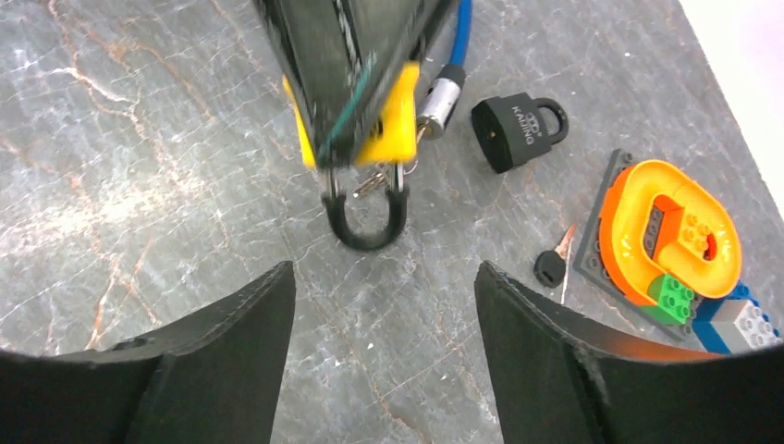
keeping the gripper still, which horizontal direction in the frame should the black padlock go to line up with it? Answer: left
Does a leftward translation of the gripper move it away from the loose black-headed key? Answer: yes
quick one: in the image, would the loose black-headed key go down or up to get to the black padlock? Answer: up
